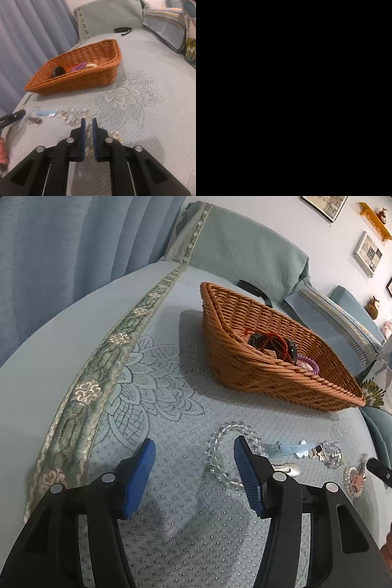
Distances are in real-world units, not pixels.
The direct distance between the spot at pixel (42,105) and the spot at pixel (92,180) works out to 239 millimeters.
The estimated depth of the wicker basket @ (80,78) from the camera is 184 millimeters.
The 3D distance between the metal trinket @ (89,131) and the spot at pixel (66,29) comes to 1081 millimeters.
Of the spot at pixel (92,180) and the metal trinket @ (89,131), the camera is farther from the metal trinket @ (89,131).
